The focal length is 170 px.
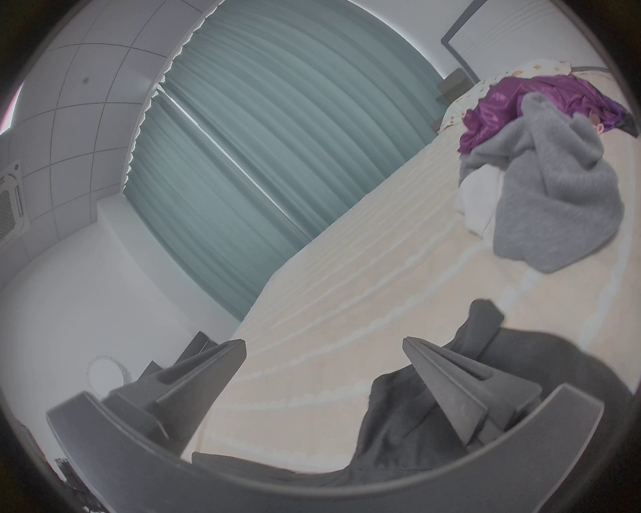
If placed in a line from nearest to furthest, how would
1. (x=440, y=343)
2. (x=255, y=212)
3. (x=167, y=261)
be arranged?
(x=440, y=343)
(x=255, y=212)
(x=167, y=261)

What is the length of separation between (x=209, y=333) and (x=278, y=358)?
2.119m

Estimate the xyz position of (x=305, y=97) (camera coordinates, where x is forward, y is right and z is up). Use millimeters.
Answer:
(1000, -110, 1178)

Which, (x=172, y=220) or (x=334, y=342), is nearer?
(x=334, y=342)

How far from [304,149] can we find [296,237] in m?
0.731

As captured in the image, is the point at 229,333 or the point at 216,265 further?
the point at 229,333

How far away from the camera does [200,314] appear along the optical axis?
6.007 feet

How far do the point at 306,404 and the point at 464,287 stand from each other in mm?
235

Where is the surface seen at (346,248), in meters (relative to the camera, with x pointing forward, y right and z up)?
(0.506, 0.076, 0.023)

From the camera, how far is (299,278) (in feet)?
2.083

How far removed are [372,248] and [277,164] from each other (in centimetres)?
121.6

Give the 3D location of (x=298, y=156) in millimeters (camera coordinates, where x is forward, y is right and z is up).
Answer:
(1210, -167, 770)

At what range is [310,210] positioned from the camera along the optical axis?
1.388 meters

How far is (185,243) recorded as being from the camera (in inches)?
66.19

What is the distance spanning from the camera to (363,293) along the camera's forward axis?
0.285 metres

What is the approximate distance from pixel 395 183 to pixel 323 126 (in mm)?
836

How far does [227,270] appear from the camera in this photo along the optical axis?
1.810m

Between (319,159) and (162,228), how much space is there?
1.969 metres

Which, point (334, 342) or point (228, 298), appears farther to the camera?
point (228, 298)

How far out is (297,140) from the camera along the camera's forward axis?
1.157 meters

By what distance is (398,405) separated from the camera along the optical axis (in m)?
0.106

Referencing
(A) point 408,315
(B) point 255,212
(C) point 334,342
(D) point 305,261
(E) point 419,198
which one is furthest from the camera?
(B) point 255,212

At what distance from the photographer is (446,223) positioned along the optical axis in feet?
0.793
